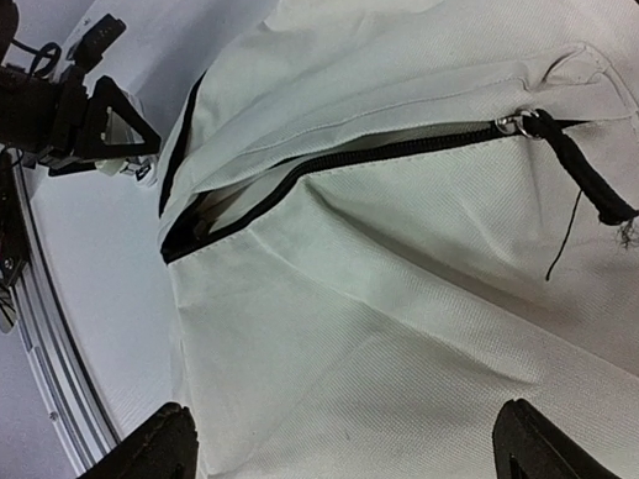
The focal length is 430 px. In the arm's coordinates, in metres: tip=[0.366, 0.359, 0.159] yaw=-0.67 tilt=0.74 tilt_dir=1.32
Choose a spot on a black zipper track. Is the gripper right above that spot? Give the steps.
Black zipper track: at (180, 242)
Spot straight below the gripper: (402, 386)
Error right in the picture ≈ -0.126 m
Error up in the picture ≈ 0.059 m
Picture right, in the arm's axes = (cos(yaw), sin(yaw)) = (cos(-0.67), sin(-0.67)) = (0.784, -0.621)
Picture up, in the arm's axes = (-sin(yaw), cos(yaw)) = (0.621, 0.784)
Move = error right × picture right + error up × picture up = -0.126 × (0.784, -0.621) + 0.059 × (0.621, 0.784) = (-0.062, 0.125) m
New position = tip + move = (0.366, 0.359) + (-0.062, 0.125) = (0.304, 0.484) m
Distance to move = √((-0.062)² + 0.125²) = 0.140 m
Lined up (within 0.02 m)? 0.140 ≥ 0.02, so no
